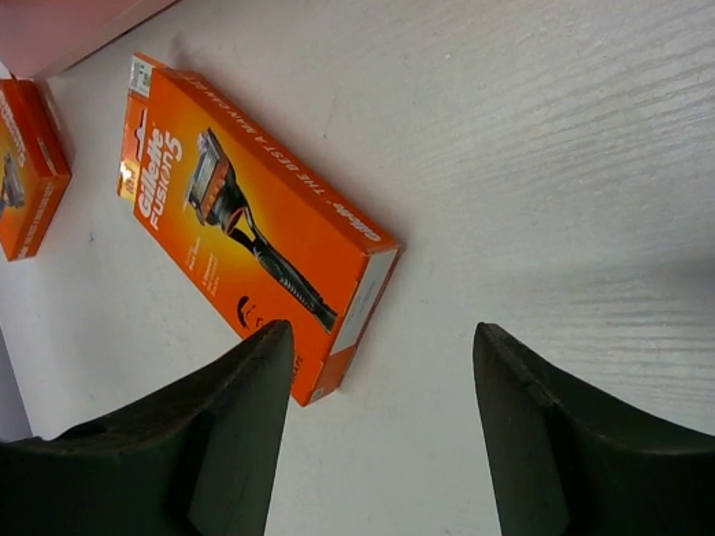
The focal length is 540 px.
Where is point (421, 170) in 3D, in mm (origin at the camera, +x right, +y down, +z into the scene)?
(26, -40, 218)

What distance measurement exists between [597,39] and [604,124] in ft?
0.085

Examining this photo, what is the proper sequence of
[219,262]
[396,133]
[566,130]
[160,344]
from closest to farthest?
[566,130] < [396,133] < [219,262] < [160,344]

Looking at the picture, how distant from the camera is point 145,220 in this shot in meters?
0.337

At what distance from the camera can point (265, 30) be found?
0.262 meters

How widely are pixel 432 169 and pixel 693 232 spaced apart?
96mm

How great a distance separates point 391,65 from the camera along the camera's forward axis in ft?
0.708

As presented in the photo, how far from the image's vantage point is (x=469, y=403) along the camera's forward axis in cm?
22.8

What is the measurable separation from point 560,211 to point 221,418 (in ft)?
0.452

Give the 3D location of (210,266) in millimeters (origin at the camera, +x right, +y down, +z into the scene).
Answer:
(-80, -1, 297)

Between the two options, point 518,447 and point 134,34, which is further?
point 134,34

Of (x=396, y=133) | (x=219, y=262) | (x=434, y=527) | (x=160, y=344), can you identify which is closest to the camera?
(x=396, y=133)

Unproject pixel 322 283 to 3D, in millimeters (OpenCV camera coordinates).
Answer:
(-15, 6, 237)

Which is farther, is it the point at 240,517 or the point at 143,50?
the point at 143,50

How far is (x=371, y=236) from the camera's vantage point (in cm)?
22.7

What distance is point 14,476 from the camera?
0.046 metres

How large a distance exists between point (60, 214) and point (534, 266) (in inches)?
18.32

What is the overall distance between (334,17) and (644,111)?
13.6cm

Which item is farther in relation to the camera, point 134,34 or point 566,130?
point 134,34

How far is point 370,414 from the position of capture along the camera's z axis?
0.273 metres

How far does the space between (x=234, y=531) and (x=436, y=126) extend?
159 millimetres

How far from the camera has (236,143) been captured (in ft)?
0.841

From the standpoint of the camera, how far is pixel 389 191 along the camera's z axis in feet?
0.760
